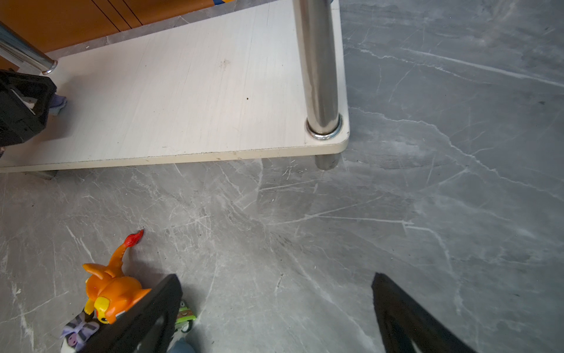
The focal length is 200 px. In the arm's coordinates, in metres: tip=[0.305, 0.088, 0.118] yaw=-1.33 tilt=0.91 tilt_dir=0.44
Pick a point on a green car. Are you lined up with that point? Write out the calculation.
Green car: at (184, 317)
Spot straight below the gripper: (305, 276)
Error right in the picture ≈ -0.114 m
Error up in the picture ≈ -0.034 m
Picture right, in the arm's axes = (cos(yaw), sin(yaw)) = (cos(-1.33), sin(-1.33)) = (0.238, -0.971)
Picture up, in the arm's axes = (-sin(yaw), cos(yaw)) = (0.971, 0.238)
Move = error right * picture right + error up * picture up = -0.114 * (0.238, -0.971) + (-0.034) * (0.971, 0.238) = (-0.060, 0.103) m
New position = tip + move = (0.305, 0.088) + (-0.060, 0.103) = (0.245, 0.191) m
Length of the move = sqrt((-0.060)^2 + 0.103^2) = 0.119 m
Lined up (within 0.02 m)? 0.119 >= 0.02, so no
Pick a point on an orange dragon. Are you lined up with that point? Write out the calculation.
Orange dragon: at (112, 287)
Spot straight below the gripper: (305, 276)
Error right in the picture ≈ -0.187 m
Error up in the picture ≈ -0.011 m
Picture right, in the arm's axes = (cos(yaw), sin(yaw)) = (cos(-1.33), sin(-1.33)) = (0.238, -0.971)
Picture up, in the arm's axes = (-sin(yaw), cos(yaw)) = (0.971, 0.238)
Move = error right * picture right + error up * picture up = -0.187 * (0.238, -0.971) + (-0.011) * (0.971, 0.238) = (-0.055, 0.179) m
New position = tip + move = (0.305, 0.088) + (-0.055, 0.179) = (0.250, 0.267) m
Length of the move = sqrt((-0.055)^2 + 0.179^2) = 0.187 m
Lined up (within 0.02 m)? 0.187 >= 0.02, so no
